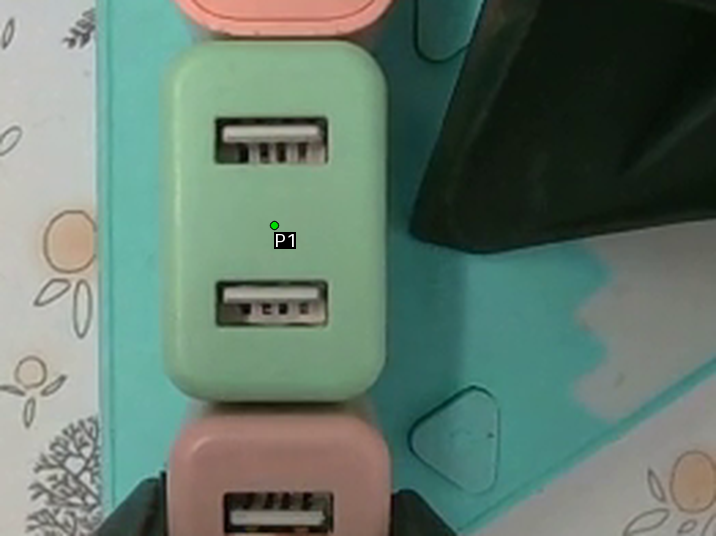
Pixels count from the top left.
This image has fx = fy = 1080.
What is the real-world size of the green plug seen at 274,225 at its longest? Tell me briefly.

Around 1.6 inches, longest side.

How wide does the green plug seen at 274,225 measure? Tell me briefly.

Around 1.0 inches across.

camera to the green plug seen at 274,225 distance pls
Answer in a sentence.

That's 4.8 inches.

